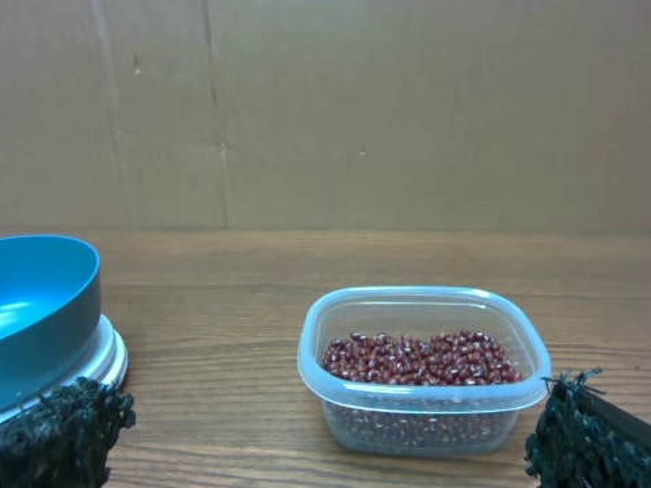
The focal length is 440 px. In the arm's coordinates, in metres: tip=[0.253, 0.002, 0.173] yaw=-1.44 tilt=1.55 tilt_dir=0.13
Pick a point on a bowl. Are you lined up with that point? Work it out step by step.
Bowl: pixel (2, 297)
Spot straight below the gripper: below the image
Gap right in the image ≈ -0.285 m
Gap up in the image ≈ 0.242 m
Image right, in the arm's axes = (cos(yaw), sin(yaw)) = (cos(-1.44), sin(-1.44)) = (0.130, -0.991)
Image up, in the arm's axes = (-sin(yaw), cos(yaw)) = (0.991, 0.130)
Move = gap right × image right + gap up × image up = -0.285 × (0.130, -0.991) + 0.242 × (0.991, 0.130) = (0.203, 0.314) m
Goal = tip + move = (0.253, 0.002) + (0.203, 0.314) = (0.456, 0.316) m
Distance to move = √(0.203² + 0.314²) = 0.374 m
Lined up (within 0.02 m)? 0.374 ≥ 0.02, so no
